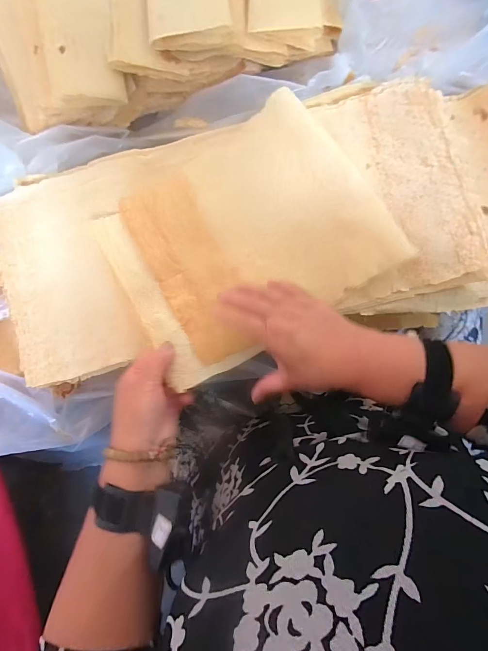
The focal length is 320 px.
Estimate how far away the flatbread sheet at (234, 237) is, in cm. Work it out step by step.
Edge pixels: (135, 312), (368, 170)
Real size ~ 34.2 cm
Apparent size = sqrt((368 - 135)**2 + (312 - 170)**2) = 273 px
Distance = focal length * real size / apparent size = 320 * 34.2 / 273 = 40.1 cm
